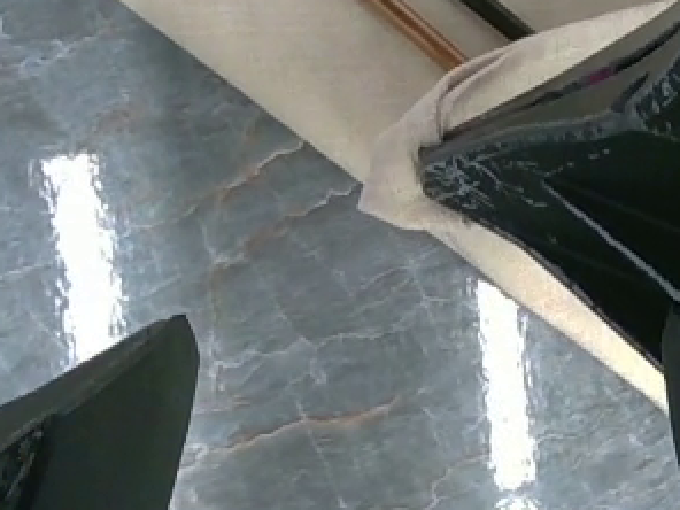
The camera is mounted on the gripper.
Input: Compute the depth of the point at 322,155 in camera coordinates. Report lengths in cm. Say it as you would aloud.
Output: Thirty centimetres.
Input: Please tell me the depth of the point at 623,302 as seen from the camera. Report lengths in cm. Say it as you would aloud.
Output: Eighteen centimetres.
Input: Please report the distance between the lens and the point at 423,189. Report lengths in cm. Say it as you would aloud.
Output: Twenty-one centimetres.
Input: Next, the distance between the point at 623,302 and the point at 28,329. Report lengths in cm. Say it as you would aloud.
Output: Twenty centimetres.
Input: Is the point at 671,191 further back in the scene than the point at 28,329?
Output: No.
